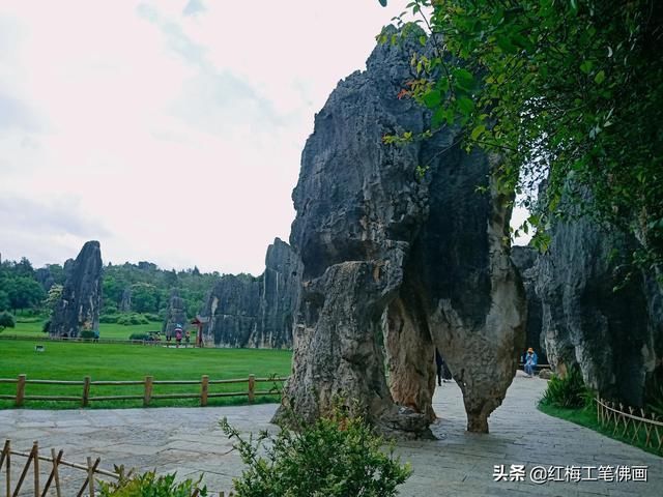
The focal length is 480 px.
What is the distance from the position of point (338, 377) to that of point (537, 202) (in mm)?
4919

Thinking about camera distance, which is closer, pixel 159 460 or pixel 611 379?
pixel 159 460

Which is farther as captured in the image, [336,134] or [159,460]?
[336,134]

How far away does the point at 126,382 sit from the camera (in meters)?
13.5

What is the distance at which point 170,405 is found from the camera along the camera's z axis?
44.3ft

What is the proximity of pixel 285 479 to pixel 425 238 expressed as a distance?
845 cm

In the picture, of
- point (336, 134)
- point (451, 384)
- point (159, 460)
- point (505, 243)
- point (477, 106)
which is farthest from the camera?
point (451, 384)

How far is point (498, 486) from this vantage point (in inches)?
249

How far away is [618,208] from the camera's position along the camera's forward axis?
9328 mm

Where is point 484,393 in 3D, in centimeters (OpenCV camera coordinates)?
(319, 304, 1007)

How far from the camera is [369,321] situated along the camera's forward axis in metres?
9.78

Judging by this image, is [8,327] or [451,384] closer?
[451,384]

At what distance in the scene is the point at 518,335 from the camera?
1023cm

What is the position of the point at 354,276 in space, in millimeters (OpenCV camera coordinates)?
(478, 585, 9898)

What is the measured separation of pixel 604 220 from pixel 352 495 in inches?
252

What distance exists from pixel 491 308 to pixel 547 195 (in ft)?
14.5

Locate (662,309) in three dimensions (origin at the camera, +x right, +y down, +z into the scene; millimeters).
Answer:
(7469, 1368, 10883)

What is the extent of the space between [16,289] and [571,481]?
7084 centimetres

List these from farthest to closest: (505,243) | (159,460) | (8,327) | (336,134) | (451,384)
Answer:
(8,327)
(451,384)
(336,134)
(505,243)
(159,460)

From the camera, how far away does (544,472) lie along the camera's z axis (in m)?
6.97

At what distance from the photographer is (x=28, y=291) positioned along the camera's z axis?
63750 millimetres

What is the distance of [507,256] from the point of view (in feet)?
34.3

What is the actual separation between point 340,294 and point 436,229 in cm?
287
